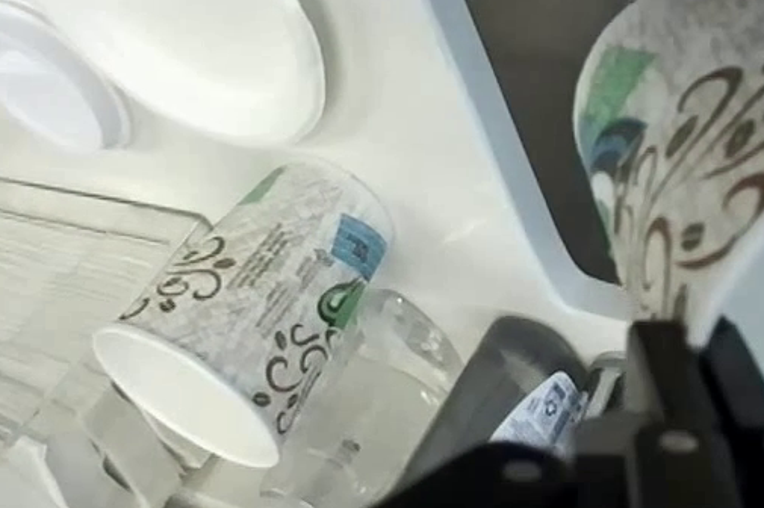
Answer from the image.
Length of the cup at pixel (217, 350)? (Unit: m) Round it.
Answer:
0.13m.
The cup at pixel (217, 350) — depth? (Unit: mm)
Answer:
413mm.
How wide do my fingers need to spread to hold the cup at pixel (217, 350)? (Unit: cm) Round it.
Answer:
7cm.
